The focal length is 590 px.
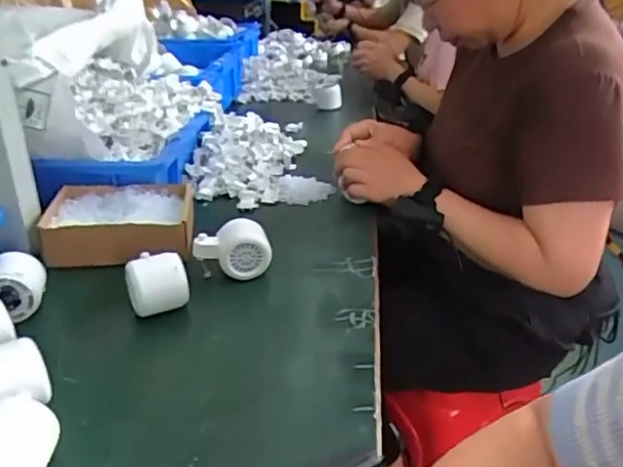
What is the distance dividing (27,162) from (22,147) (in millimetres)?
18

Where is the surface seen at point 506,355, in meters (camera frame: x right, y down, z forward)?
(0.299, 0.188, 0.893)

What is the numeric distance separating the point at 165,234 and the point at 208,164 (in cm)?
31.7

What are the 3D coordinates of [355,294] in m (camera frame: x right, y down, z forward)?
(0.049, 0.069, 0.667)

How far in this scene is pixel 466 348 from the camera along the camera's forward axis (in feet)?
2.85

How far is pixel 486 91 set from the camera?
3.040 ft

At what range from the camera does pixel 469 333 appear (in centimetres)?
86.3

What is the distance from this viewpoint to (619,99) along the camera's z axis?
2.380ft

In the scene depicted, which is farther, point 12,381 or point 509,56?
point 509,56

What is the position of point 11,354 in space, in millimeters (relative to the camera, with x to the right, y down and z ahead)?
(-243, 99, 495)

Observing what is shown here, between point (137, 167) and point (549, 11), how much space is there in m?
0.64

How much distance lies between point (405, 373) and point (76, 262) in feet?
1.56

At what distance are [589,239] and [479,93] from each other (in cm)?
31.9

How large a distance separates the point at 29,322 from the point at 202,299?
17.5 centimetres

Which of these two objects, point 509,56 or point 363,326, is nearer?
point 363,326

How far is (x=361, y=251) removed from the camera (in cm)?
75.1

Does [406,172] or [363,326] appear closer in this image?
[363,326]

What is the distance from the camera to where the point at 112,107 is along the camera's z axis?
0.95 m

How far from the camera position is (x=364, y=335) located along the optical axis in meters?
0.59

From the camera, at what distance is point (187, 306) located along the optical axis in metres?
0.65

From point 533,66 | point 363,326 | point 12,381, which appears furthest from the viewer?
point 533,66

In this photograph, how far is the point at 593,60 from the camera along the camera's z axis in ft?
2.47

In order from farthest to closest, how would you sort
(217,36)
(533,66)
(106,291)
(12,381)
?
(217,36) > (533,66) > (106,291) > (12,381)
